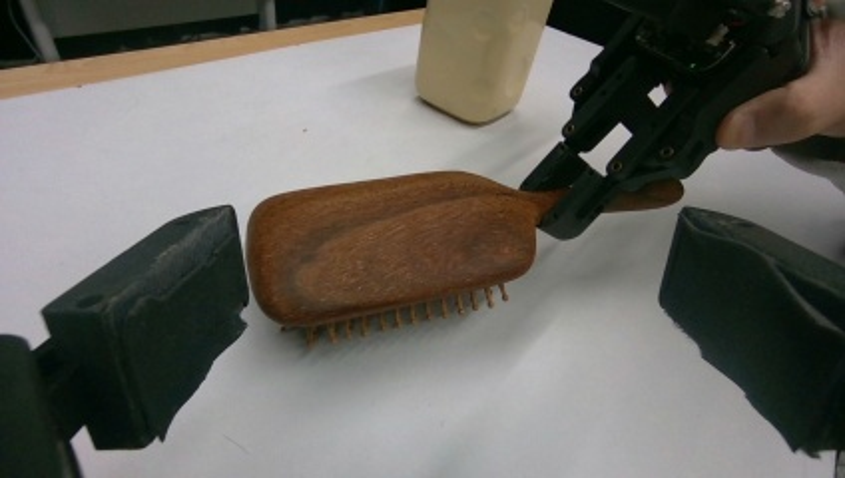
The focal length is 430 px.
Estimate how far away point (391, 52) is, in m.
0.48
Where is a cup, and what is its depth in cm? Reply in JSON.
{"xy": [479, 54], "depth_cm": 33.2}
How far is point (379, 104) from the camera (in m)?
0.38
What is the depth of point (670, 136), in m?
0.19
